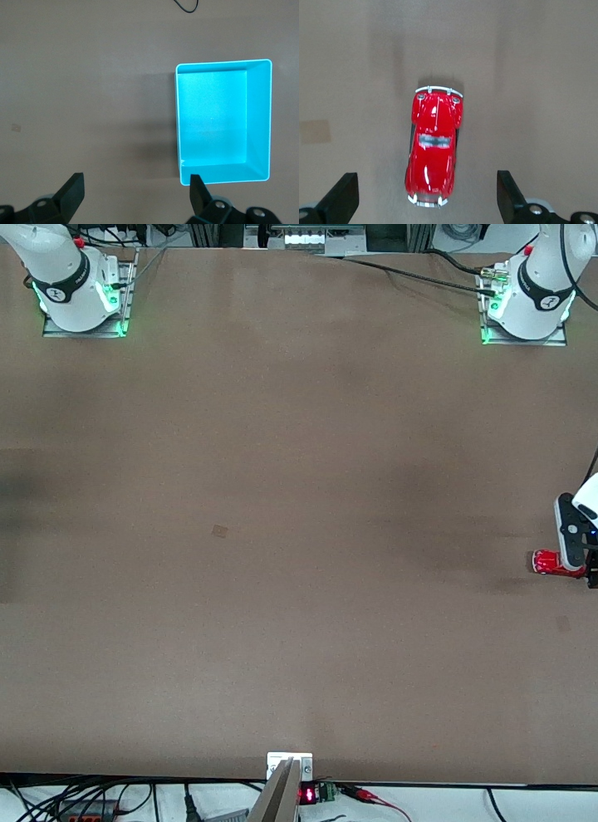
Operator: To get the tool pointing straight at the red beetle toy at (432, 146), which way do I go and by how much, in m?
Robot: Right: 0.001 m and up: 0.009 m.
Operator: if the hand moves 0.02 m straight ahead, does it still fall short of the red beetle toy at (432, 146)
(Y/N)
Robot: Y.
